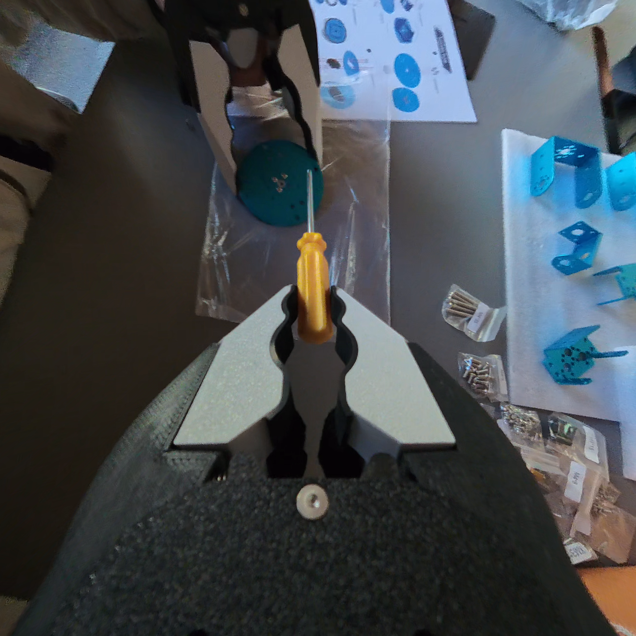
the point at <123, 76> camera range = 26.9 cm.
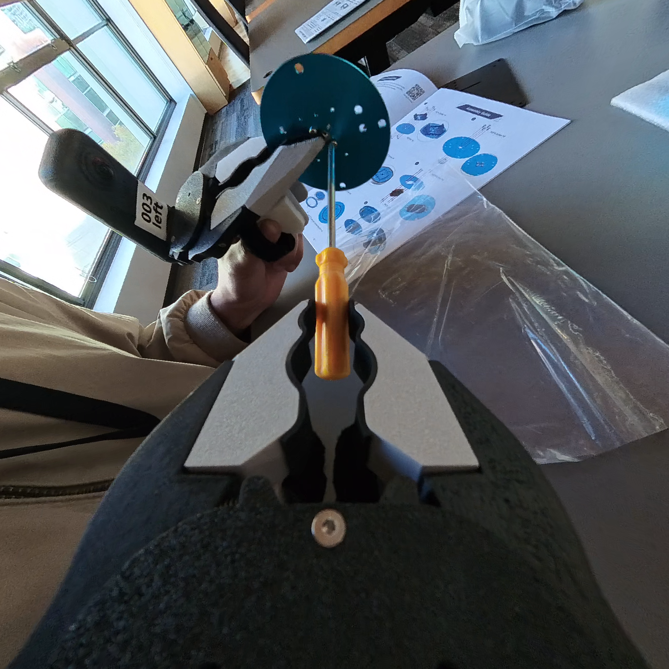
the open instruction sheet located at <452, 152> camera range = 34.0 cm.
